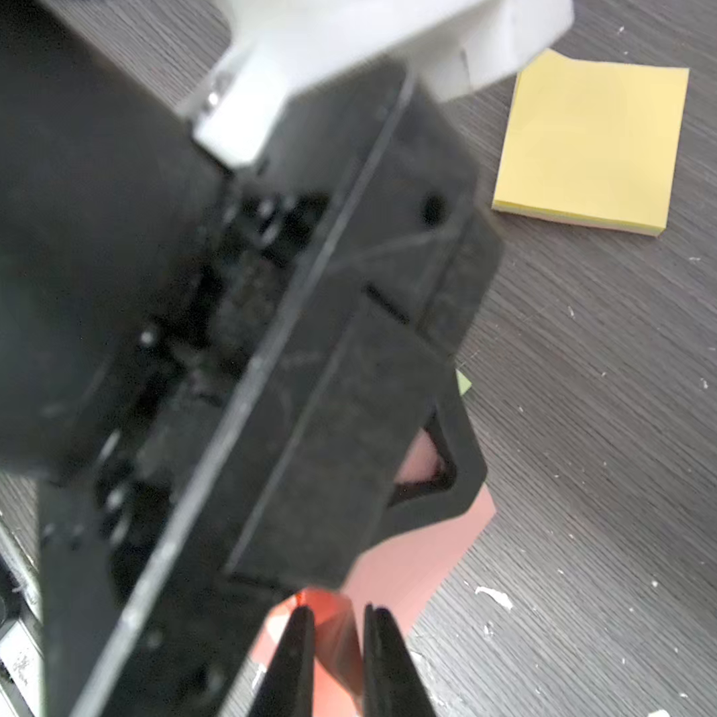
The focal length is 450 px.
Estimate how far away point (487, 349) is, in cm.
21.7
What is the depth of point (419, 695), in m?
0.069
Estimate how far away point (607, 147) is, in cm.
20.9
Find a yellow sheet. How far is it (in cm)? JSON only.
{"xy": [593, 131], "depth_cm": 21.1}
